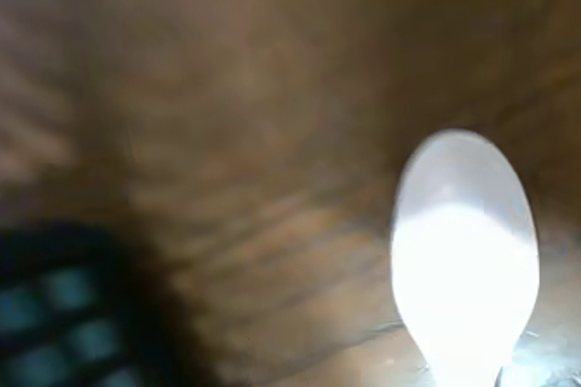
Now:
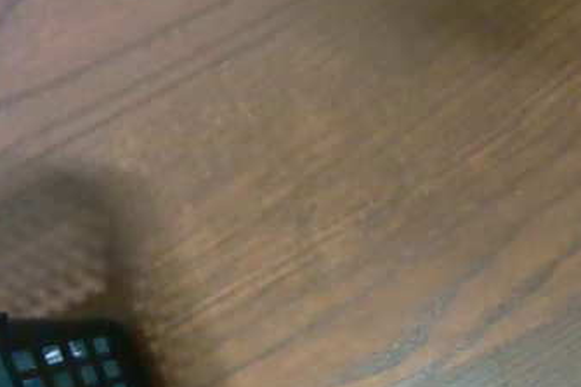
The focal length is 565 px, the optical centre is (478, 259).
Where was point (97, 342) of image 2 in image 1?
[66, 282]
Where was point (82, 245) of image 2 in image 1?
[12, 58]
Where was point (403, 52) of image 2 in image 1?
out of view
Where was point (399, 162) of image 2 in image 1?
out of view
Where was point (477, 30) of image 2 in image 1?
out of view
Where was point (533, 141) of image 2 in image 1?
out of view
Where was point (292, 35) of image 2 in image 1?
out of view
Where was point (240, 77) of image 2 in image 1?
out of view
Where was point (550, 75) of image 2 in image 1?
out of view
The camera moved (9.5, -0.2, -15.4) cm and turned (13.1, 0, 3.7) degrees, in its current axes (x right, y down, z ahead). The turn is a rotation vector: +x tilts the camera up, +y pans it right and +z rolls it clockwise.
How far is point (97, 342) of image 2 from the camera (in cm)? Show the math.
Same point in image 1: (66, 282)
Lens distortion: too large to triangulate
Depth by eye ~ 26.8 cm
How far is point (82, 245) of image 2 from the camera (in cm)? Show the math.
Same point in image 1: (12, 58)
Lens distortion: too large to triangulate
Depth by eye ~ 29.6 cm
